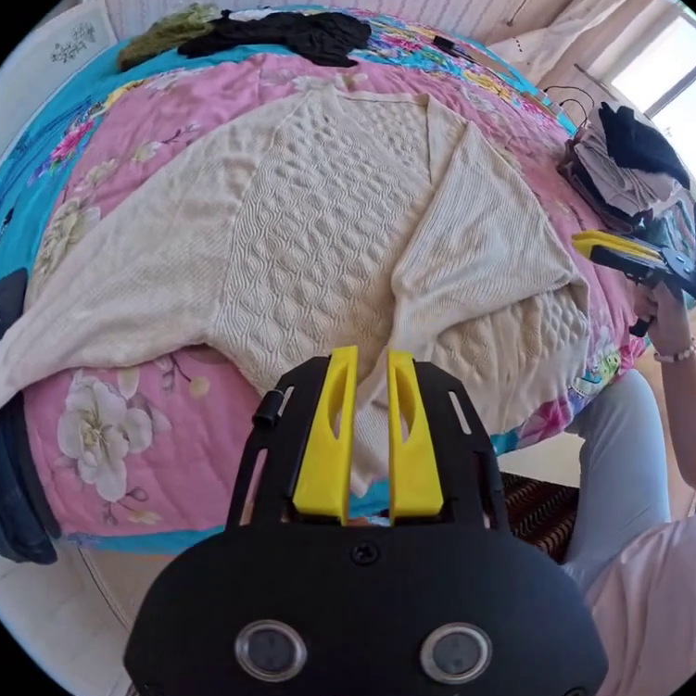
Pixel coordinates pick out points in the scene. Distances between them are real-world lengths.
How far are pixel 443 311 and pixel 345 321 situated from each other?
120mm

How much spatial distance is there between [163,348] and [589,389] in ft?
2.278

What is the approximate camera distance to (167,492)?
0.221 m

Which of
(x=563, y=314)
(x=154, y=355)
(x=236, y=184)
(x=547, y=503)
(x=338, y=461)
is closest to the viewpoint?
(x=338, y=461)

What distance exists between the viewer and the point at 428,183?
0.367 m

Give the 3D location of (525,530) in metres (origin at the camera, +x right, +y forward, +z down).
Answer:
(0.384, 0.407, 0.411)

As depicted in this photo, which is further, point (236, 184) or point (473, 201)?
point (473, 201)

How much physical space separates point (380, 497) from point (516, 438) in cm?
26.8

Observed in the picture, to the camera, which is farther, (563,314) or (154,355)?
(563,314)

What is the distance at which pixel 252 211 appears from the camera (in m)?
0.281

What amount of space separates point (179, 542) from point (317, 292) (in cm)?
36.1

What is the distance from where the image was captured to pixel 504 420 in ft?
1.044

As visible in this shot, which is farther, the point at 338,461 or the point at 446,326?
the point at 446,326

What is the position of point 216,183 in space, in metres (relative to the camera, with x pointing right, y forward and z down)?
(-0.181, 0.286, -0.218)

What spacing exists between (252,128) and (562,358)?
2.070ft

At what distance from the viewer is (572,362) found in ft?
1.130

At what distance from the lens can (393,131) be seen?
1.315ft

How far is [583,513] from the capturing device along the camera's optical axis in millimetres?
325

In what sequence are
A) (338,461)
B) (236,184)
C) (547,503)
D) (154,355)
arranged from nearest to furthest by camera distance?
(338,461)
(154,355)
(236,184)
(547,503)

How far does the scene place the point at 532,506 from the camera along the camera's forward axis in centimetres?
47.3

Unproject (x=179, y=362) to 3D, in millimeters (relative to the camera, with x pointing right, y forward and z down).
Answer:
(-179, 245, 15)

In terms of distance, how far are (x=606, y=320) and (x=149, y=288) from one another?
807mm

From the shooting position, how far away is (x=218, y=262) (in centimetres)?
26.1
